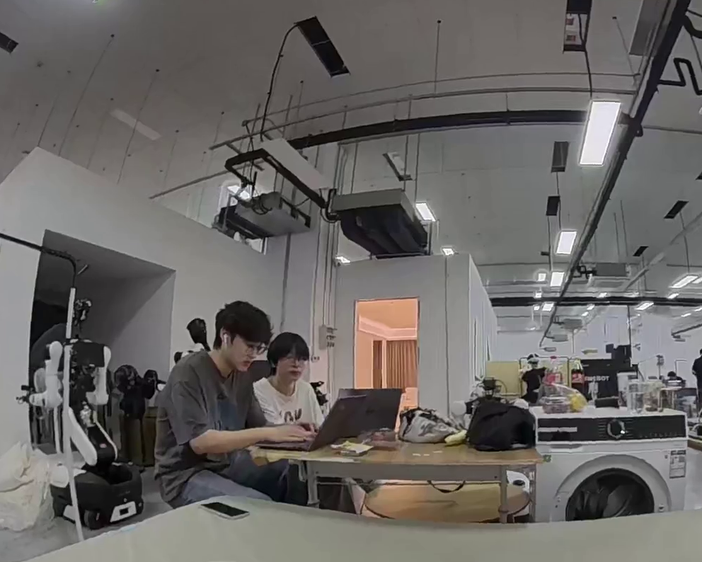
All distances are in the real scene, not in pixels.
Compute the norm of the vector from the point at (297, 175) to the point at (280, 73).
About 199.5 centimeters.
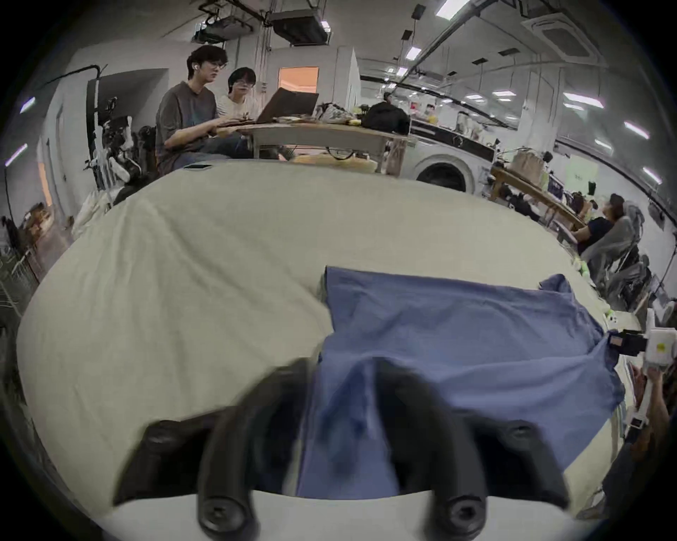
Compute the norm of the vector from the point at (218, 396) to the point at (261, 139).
About 124.6 centimeters.
